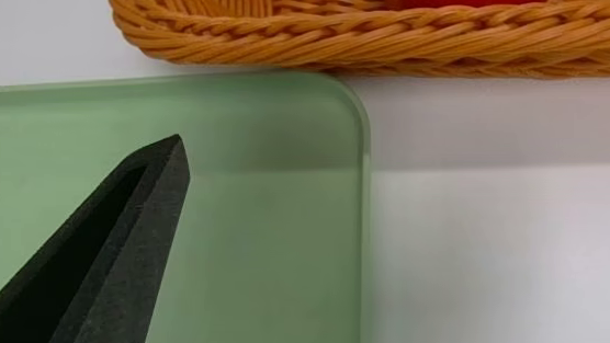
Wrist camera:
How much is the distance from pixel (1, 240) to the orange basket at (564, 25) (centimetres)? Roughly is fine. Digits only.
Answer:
26
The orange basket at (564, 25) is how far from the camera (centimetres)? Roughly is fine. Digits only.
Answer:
22
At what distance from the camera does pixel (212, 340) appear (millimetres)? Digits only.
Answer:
296
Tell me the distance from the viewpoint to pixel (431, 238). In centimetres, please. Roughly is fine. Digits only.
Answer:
29
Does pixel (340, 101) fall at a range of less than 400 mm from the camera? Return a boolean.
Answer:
True
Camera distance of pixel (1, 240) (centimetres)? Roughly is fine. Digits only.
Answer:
34
